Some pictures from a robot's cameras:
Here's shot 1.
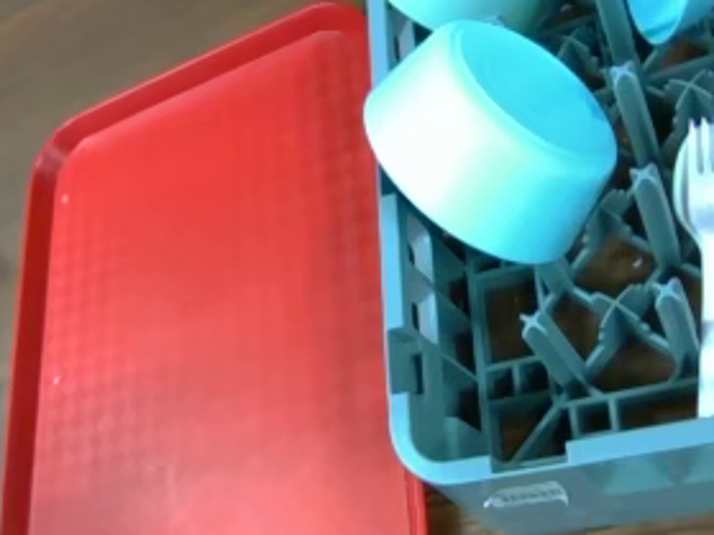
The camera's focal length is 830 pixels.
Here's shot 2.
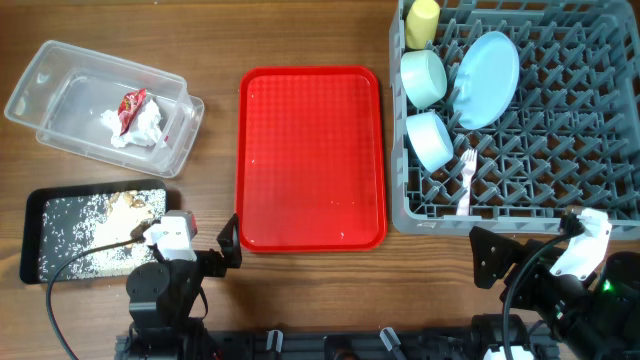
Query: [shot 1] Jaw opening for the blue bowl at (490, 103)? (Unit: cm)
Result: About 10.3 cm, judging by the image.
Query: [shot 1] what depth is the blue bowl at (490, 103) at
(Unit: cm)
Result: Around 33.0 cm.
